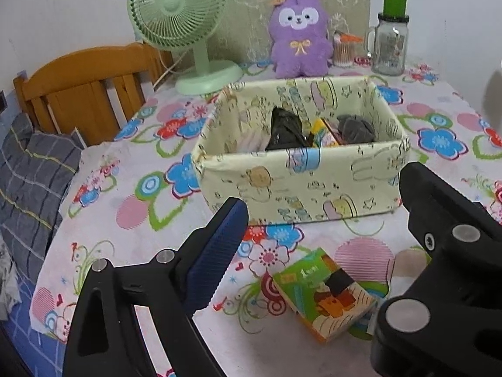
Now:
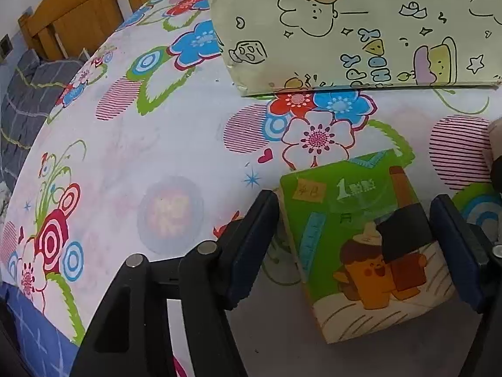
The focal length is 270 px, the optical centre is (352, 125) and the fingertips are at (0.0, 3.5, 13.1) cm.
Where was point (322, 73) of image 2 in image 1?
[268, 218]
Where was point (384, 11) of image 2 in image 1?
[298, 188]
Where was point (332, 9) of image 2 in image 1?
[267, 189]
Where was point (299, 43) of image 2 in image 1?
[252, 205]
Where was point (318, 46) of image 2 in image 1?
[263, 206]
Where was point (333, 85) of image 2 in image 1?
[277, 223]
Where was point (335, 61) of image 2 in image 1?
[275, 212]
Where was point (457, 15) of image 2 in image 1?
[346, 184]
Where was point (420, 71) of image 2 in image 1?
[329, 213]
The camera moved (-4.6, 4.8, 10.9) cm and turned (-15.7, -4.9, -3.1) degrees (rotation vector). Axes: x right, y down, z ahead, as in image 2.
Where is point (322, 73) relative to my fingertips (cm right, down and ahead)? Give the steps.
Match in image 1: (268, 218)
Lens distortion: too large to triangulate
Estimated depth ≈ 15.9 cm
Right of the camera = (x − centre x) × depth / focal length = (322 − 352) × 15.9 / 270 = -1.8 cm
Down from the camera = (y − centre y) × depth / focal length = (73 − 125) × 15.9 / 270 = -3.1 cm
From the fingertips = (right, down, depth) − fingertips = (-1.8, -3.1, 15.9) − (0.0, 3.5, 13.1) = (-1.8, -6.6, 2.8) cm
Between the fingers? no
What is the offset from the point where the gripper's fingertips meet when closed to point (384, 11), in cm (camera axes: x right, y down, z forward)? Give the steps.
Match in image 1: (298, 188)
Lens distortion: too large to triangulate
Estimated depth ≈ 13.1 cm
Right of the camera ≈ 1.7 cm
Down from the camera ≈ -5.9 cm
From the fingertips = (right, down, depth) − fingertips = (1.7, -5.9, 13.1) − (0.0, 3.5, 13.1) = (1.7, -9.4, 0.0) cm
Between the fingers? no
